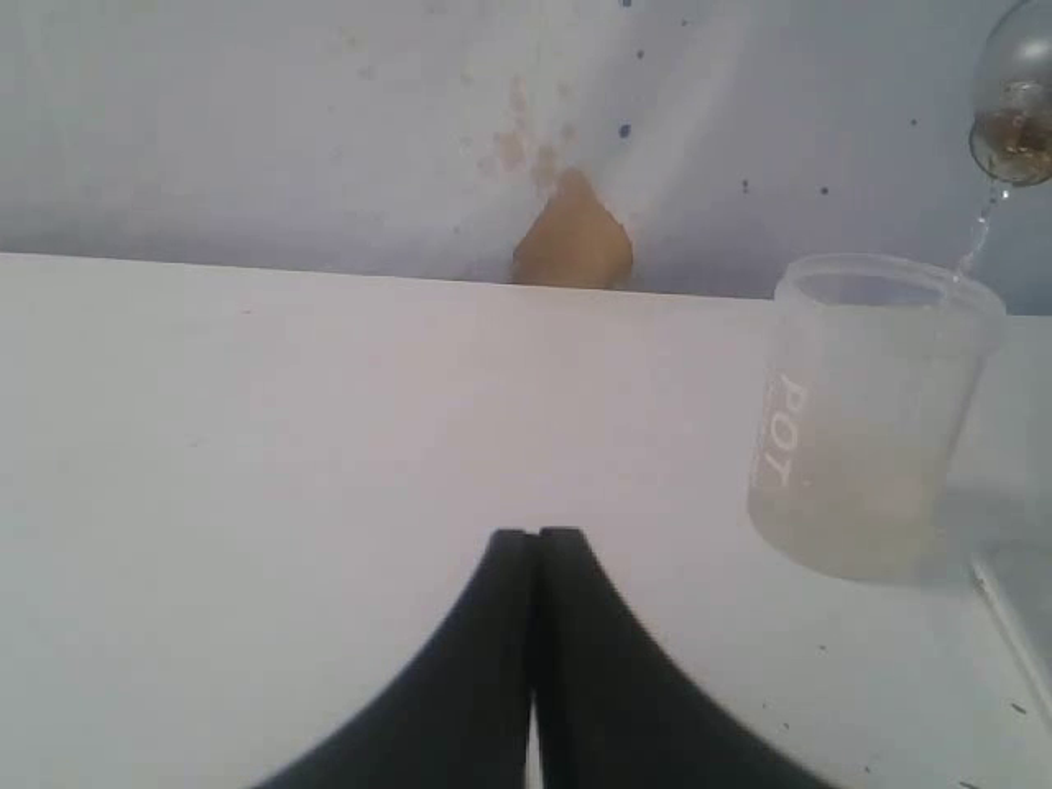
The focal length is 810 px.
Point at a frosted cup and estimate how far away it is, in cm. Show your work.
Location: (872, 431)
Edges: (804, 565), (906, 261)
Size in pixels = √((906 - 804)² + (565 - 261)²) = 321 px
Physical size ≈ 15.3 cm
Distance from the camera = focal length × physical size / size in pixels = 810 × 15.3 / 321 = 38.6 cm
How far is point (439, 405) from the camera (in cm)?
50.3
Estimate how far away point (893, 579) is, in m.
0.394
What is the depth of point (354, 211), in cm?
68.0
